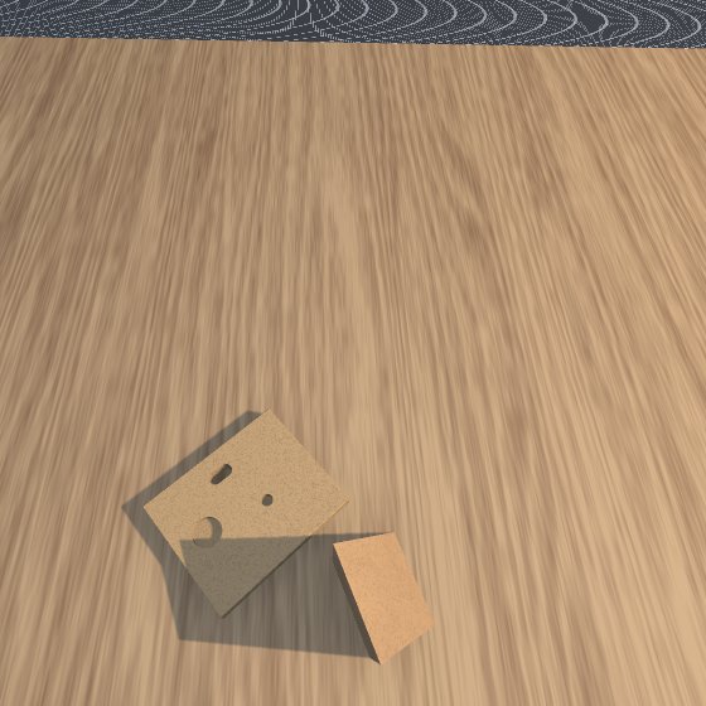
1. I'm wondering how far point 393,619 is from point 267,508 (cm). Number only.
9
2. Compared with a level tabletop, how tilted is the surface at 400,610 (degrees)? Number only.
58
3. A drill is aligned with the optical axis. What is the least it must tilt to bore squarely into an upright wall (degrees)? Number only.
61
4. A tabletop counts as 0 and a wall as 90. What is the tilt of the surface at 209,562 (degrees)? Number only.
0
